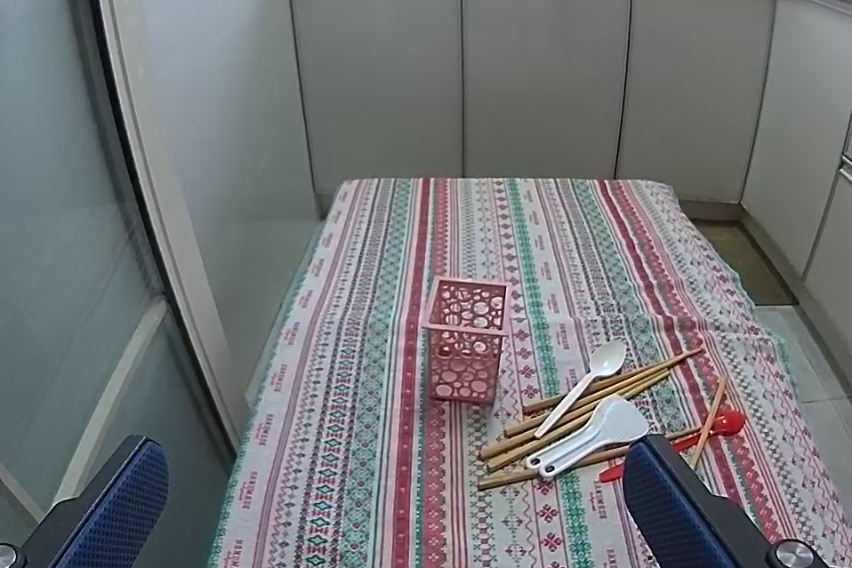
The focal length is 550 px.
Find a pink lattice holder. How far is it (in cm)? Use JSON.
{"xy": [452, 364], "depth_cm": 51.6}
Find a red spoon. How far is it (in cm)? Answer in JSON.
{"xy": [728, 423], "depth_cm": 48.4}
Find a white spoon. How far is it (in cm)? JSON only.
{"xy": [610, 356], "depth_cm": 56.5}
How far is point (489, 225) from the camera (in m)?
0.83
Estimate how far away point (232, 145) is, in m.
0.92
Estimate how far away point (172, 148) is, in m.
0.71
